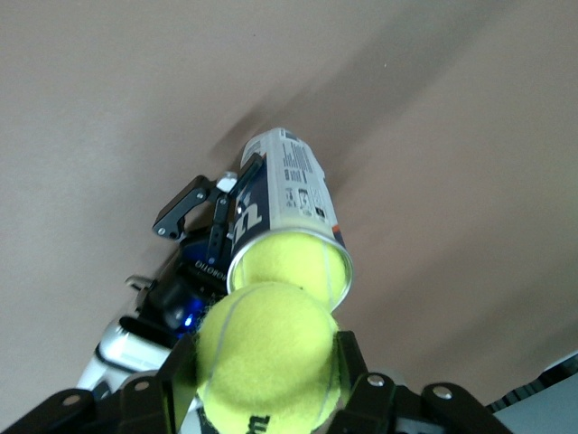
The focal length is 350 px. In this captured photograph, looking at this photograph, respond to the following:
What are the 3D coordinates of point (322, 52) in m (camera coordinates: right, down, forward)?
(0.031, -0.160, 0.337)

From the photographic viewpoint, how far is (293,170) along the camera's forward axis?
25.9 cm

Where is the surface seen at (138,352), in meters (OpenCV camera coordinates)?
(-0.113, 0.099, 0.257)

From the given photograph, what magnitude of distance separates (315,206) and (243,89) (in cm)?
18.7

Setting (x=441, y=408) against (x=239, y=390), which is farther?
(x=239, y=390)

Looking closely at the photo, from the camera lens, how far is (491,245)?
48.7 cm

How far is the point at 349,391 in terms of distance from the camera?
11.8 centimetres

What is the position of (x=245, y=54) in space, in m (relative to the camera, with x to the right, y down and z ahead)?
(-0.044, -0.156, 0.331)

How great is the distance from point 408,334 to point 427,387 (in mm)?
505

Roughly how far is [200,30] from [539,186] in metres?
0.441

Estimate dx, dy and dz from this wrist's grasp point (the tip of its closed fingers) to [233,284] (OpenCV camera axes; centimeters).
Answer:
(-2.2, -2.3, 3.4)

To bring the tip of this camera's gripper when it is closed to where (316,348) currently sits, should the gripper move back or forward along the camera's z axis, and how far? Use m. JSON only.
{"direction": "back", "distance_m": 0.031}

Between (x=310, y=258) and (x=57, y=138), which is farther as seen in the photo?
(x=57, y=138)

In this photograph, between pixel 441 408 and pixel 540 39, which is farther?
pixel 540 39

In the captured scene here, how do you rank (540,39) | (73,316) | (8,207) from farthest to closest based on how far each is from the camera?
(73,316), (8,207), (540,39)

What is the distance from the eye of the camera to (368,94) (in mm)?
362

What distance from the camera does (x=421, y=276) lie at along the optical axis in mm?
505

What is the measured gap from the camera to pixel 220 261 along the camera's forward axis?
314mm

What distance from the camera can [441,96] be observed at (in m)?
0.370

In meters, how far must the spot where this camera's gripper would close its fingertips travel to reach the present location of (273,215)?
0.073

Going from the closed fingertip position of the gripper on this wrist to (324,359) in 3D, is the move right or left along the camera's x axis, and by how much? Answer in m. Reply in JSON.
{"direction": "right", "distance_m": 0.024}

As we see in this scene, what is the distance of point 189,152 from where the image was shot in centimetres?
37.4

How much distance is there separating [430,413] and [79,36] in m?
0.381

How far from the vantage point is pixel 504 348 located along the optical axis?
2.030 ft

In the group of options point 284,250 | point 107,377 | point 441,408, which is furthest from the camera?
point 107,377

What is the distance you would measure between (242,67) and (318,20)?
83mm

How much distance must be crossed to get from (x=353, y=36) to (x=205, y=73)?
0.480 feet
